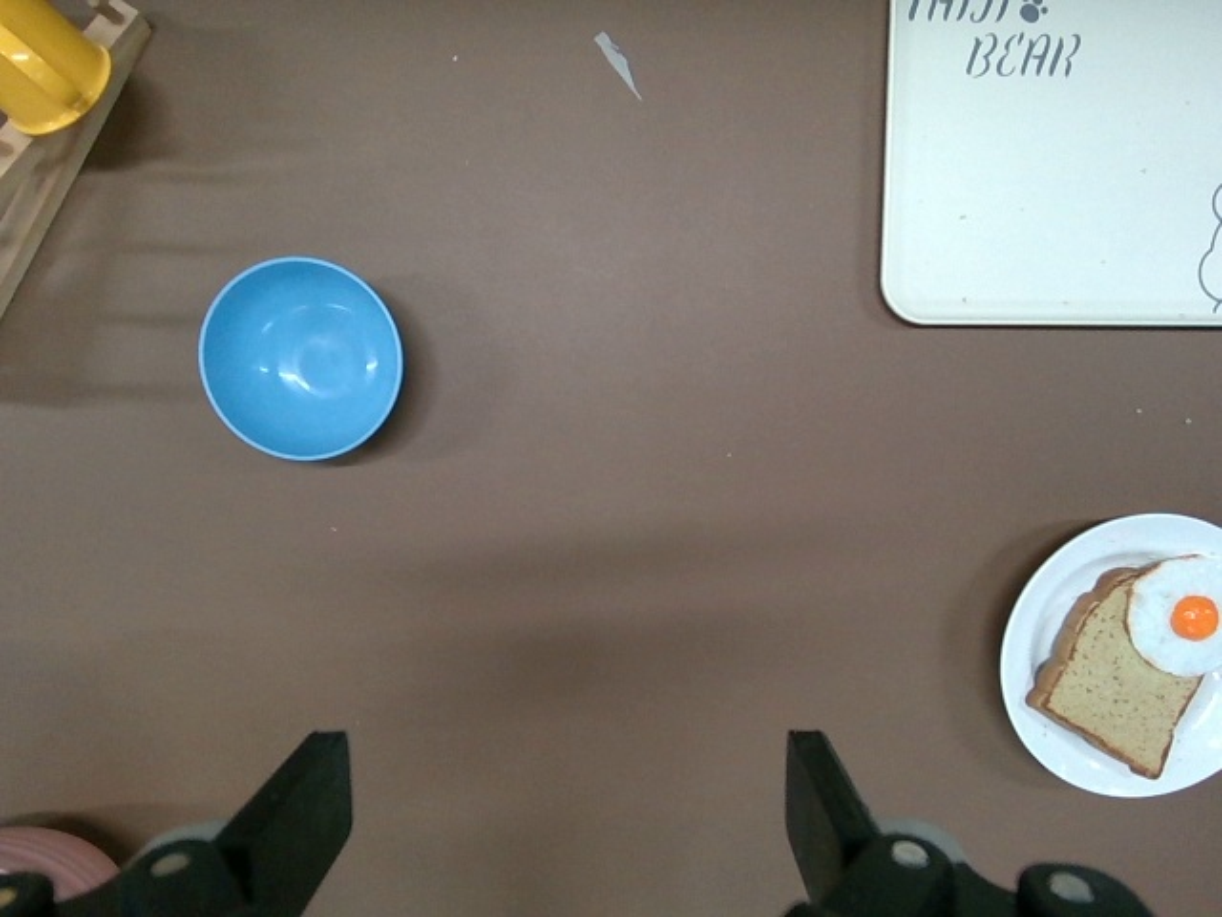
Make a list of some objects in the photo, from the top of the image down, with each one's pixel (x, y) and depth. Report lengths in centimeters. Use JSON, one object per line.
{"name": "white tray", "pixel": [1049, 161], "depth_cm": 54.2}
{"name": "blue bowl", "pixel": [300, 358], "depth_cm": 52.7}
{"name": "fried egg", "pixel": [1173, 619], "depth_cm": 53.7}
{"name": "bread slice", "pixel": [1095, 682], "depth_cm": 54.3}
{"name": "white plate", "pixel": [1196, 751], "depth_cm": 56.7}

